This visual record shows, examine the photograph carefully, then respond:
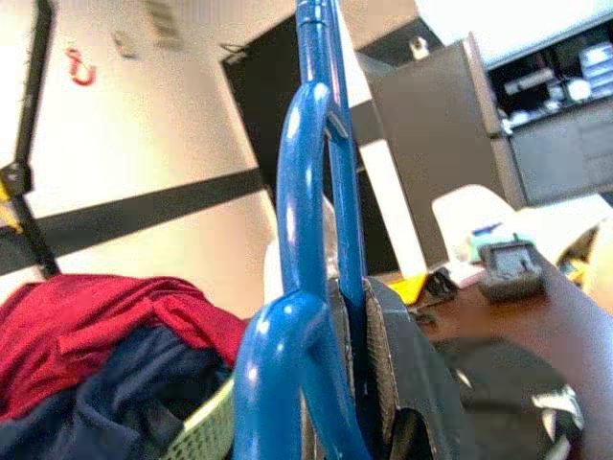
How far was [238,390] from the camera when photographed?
1.86 inches

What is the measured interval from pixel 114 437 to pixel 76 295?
0.587ft

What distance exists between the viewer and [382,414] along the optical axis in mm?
68

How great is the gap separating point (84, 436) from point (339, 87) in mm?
373

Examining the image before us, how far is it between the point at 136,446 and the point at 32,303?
0.694 ft

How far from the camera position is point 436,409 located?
6.1cm

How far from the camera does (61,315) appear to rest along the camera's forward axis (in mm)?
406

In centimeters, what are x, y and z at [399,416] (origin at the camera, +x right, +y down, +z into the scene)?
(1.5, 3.0, 6.1)

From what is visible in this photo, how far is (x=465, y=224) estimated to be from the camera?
143.3 centimetres

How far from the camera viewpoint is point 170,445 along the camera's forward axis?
14.12 inches

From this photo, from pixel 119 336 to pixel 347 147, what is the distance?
366 millimetres

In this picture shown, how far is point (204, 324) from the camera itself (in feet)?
1.41

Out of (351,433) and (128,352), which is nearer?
(351,433)

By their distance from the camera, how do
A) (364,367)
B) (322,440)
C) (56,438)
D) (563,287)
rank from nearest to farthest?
(322,440) → (364,367) → (56,438) → (563,287)

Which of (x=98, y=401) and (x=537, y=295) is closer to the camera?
(x=98, y=401)

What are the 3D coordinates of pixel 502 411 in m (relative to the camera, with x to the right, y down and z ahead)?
(0.167, 0.159, 0.329)

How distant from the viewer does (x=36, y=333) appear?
38.9 centimetres
